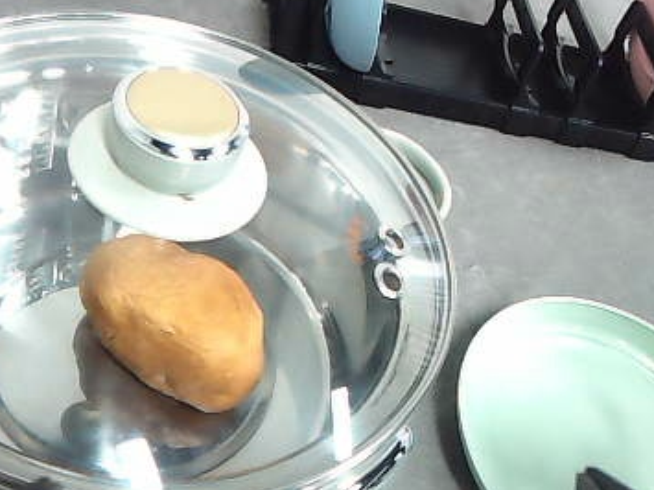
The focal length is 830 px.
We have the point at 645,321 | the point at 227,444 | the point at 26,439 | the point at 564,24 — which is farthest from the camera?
the point at 564,24

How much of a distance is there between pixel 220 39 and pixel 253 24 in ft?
0.961

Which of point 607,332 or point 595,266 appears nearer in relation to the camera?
point 607,332

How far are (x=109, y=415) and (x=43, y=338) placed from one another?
0.049 metres

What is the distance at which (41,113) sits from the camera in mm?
375

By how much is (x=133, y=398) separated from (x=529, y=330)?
265mm

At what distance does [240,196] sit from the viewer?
301 mm

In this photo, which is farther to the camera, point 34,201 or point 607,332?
point 607,332

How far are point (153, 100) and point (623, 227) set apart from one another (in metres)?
0.467

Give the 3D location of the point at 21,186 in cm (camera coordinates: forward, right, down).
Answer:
(38.6, -14.0, -2.6)

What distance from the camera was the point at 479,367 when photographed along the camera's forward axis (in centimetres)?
50.0

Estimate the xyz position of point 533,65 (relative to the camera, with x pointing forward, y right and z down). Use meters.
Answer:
(0.661, 0.160, -0.139)

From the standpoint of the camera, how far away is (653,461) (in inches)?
19.89

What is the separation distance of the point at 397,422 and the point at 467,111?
1.363 ft

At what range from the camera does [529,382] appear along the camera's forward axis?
0.518m

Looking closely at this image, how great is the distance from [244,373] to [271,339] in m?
0.061

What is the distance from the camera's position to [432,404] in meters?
0.486

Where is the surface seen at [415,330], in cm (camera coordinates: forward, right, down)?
(33.3, 3.5, 3.4)

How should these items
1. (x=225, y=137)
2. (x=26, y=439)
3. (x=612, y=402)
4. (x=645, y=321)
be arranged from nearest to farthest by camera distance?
(x=225, y=137) < (x=26, y=439) < (x=612, y=402) < (x=645, y=321)

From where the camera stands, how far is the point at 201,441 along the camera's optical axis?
0.374 m

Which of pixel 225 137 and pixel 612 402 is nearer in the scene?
pixel 225 137

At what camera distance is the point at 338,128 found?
1.320 ft

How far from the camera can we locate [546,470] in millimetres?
476
